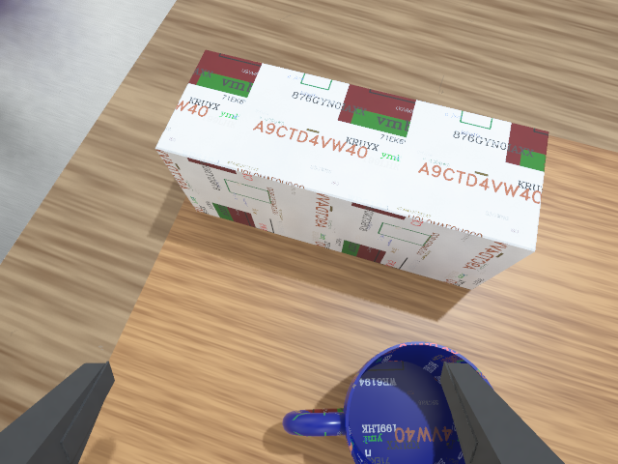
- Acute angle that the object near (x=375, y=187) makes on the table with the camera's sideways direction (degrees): 17 degrees
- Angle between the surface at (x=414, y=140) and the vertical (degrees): 90 degrees
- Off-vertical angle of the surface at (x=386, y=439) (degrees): 90 degrees
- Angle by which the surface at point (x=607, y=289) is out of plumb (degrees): 90 degrees
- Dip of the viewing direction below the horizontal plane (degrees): 69 degrees
